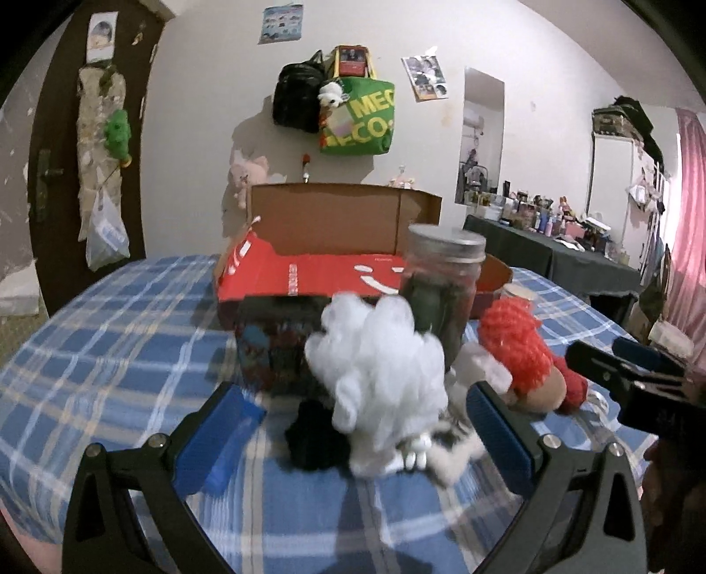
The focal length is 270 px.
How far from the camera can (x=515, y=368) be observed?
0.169 m

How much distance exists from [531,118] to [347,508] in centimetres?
204.9

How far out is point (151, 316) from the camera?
0.891ft

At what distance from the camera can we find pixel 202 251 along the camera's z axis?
128.2cm

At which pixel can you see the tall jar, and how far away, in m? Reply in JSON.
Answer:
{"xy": [441, 283], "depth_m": 0.168}

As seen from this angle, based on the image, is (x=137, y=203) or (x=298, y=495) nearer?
(x=298, y=495)

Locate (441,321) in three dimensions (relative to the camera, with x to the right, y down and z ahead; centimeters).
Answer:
(6.0, 1.0, 18.0)

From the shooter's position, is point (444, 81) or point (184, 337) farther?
point (444, 81)

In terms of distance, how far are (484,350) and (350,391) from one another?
0.121 meters

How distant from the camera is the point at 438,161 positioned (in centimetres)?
125.5

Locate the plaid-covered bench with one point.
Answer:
[110, 353]

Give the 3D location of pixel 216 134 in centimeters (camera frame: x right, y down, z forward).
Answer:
(-68.1, -85.3, 102.0)

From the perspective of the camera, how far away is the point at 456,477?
0.437ft

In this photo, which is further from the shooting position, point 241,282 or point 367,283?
point 367,283

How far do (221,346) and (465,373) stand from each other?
0.725 ft

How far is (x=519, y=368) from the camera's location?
0.549ft

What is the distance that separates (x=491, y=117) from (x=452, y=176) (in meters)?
0.498

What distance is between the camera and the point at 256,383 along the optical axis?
0.639 ft

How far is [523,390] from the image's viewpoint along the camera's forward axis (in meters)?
0.175
